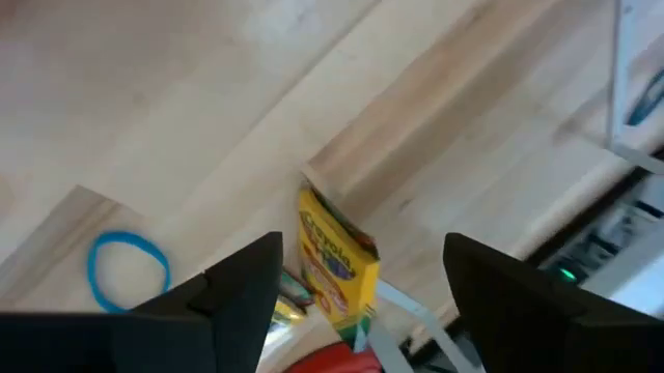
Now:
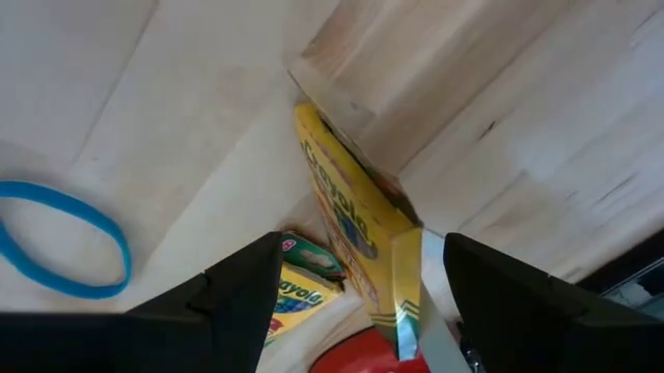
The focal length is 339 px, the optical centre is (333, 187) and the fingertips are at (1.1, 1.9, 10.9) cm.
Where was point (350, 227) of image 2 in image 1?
[334, 263]
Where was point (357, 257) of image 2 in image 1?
[334, 281]
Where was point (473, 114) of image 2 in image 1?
[397, 196]
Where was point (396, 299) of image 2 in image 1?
[360, 305]
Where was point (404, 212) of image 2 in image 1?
[370, 253]
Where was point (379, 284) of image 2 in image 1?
[350, 296]
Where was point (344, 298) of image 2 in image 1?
[308, 322]
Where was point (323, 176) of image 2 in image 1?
[318, 233]
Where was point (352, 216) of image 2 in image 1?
[339, 256]
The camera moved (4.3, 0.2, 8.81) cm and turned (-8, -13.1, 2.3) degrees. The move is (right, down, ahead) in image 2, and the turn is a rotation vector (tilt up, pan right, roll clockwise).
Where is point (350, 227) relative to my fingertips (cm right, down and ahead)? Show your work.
Same point in image 1: (334, 263)
Lens distortion: small
Corrected for the turn = (334, 263) rotated by (8, 13.1, -2.3) degrees = (414, 214)
Shift in x = 414 - 350 = 64 px
Pixels from centre = 414 - 333 = 81 px
Depth = (focal length * move right - pixels from centre * move ahead) / shift = (339 * 4.3 - 81 * 8.81) / 64 = (1457.7 - 713.61) / 64 = 744.09 / 64 = 11.6 cm
Right of the camera = (x - centre x) * depth / focal length = (350 - 333) * 11.6 / 339 = 0.6 cm
Down from the camera = (y - centre y) * depth / focal length = (227 - 187) * 11.6 / 339 = 1.4 cm
Offset = (right, down, depth) - fingertips = (0.6, 1.4, 11.6) - (1.1, 1.9, 10.9) = (-0.5, -0.5, 0.7) cm
If I closed now, would that point be between the fingertips? maybe
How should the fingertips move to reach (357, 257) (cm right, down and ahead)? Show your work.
Same point in image 1: (334, 281)
Lens distortion: small
Corrected for the turn = (334, 281) rotated by (8, 13.1, -2.3) degrees = (415, 232)
Shift in x = 415 - 357 = 58 px
Pixels from centre = 415 - 333 = 82 px
Depth = (focal length * move right - pixels from centre * move ahead) / shift = (339 * 4.3 - 82 * 8.81) / 58 = (1457.7 - 722.42) / 58 = 735.28 / 58 = 12.7 cm
Right of the camera = (x - centre x) * depth / focal length = (357 - 333) * 12.7 / 339 = 0.9 cm
Down from the camera = (y - centre y) * depth / focal length = (257 - 187) * 12.7 / 339 = 2.6 cm
Offset = (right, down, depth) - fingertips = (0.9, 2.6, 12.7) - (1.1, 1.9, 10.9) = (-0.2, 0.7, 1.8) cm
If I closed now, would that point be between the fingertips? maybe
